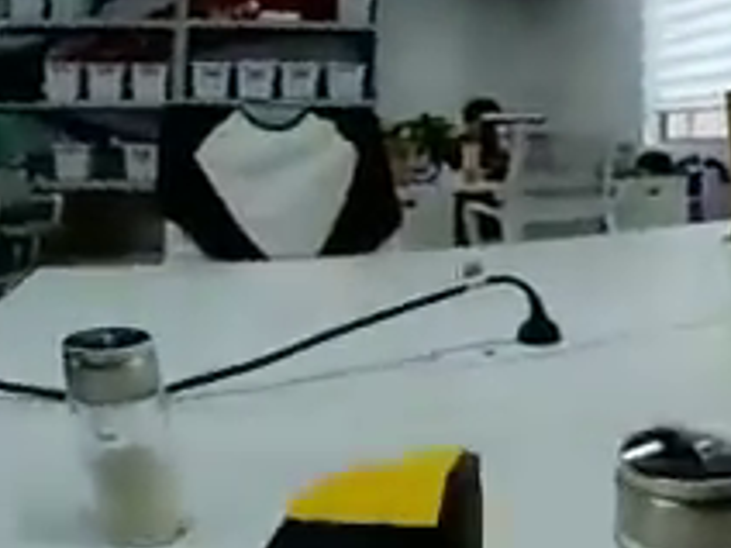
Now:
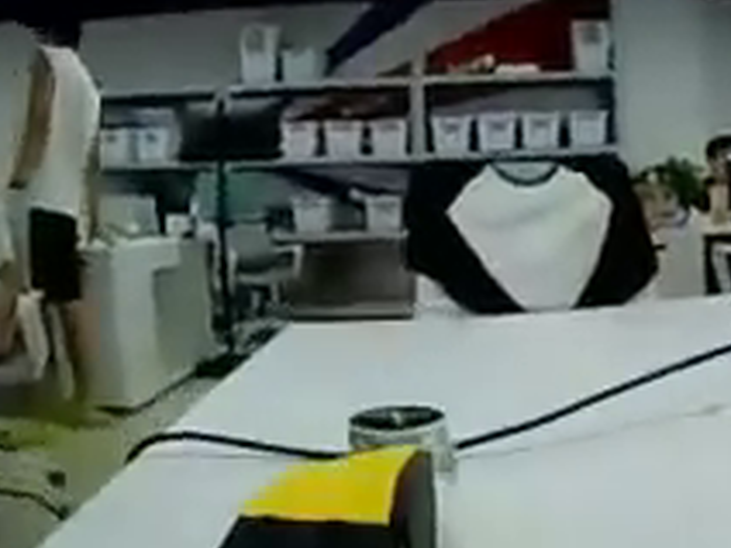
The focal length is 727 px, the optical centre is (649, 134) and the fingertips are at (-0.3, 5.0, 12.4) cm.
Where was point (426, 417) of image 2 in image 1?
[133, 337]
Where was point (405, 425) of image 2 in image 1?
[112, 344]
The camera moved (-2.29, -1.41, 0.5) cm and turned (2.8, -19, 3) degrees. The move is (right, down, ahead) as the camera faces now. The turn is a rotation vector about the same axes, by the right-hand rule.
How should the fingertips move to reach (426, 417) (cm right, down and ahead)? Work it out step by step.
Match in image 1: (133, 337)
Lens distortion: too large to triangulate
Depth ≈ 28.2 cm
Right of the camera ≈ -9.5 cm
Down from the camera ≈ 12.1 cm
Offset = (right, down, depth) − fingertips = (-9.5, 12.1, 28.2) − (-0.3, 5.0, 12.4) = (-9.2, 7.1, 15.8) cm
Between the fingers? no
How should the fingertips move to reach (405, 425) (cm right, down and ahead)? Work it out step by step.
Match in image 1: (112, 344)
Lens distortion: too large to triangulate
Depth ≈ 27.2 cm
Right of the camera ≈ -10.1 cm
Down from the camera ≈ 12.1 cm
Offset = (right, down, depth) − fingertips = (-10.1, 12.1, 27.2) − (-0.3, 5.0, 12.4) = (-9.8, 7.1, 14.8) cm
Between the fingers? no
